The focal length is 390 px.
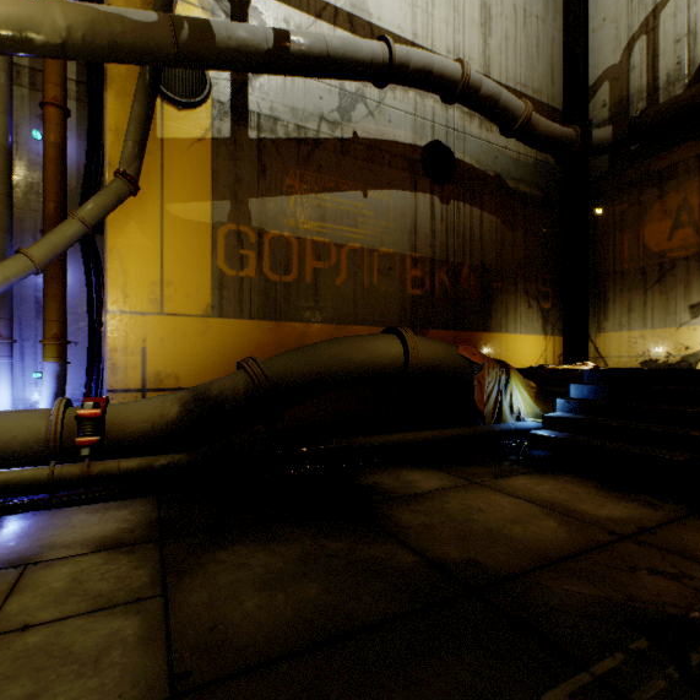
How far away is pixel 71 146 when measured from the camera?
5.55m

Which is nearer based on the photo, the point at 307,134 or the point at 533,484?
the point at 533,484

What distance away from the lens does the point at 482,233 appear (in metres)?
8.38

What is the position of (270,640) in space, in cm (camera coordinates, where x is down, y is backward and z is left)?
(131, -172, 36)

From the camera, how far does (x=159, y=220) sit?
5.59 meters

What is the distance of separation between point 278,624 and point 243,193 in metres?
5.83

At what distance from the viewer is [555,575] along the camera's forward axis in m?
2.25

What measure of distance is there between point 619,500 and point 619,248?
23.2ft

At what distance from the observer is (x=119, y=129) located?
542 centimetres

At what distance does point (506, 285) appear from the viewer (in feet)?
28.4

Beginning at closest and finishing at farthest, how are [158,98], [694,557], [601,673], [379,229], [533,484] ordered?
[601,673]
[694,557]
[533,484]
[158,98]
[379,229]

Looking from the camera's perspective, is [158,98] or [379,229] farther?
[379,229]

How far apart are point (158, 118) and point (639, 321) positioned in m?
9.45

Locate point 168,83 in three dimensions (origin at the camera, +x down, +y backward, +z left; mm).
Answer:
(-3700, -5673, 2528)

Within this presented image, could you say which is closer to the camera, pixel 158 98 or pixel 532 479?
pixel 532 479

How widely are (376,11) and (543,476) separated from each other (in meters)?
8.29

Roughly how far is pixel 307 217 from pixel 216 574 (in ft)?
18.2

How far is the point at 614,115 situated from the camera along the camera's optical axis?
28.9ft

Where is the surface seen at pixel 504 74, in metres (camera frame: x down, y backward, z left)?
(-6.01, -8.83, -3.39)

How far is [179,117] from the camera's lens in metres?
5.77

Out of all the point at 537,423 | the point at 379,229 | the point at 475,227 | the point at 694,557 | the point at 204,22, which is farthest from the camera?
the point at 475,227

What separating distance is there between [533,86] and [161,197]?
8.72m

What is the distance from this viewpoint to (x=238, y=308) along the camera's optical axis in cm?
602
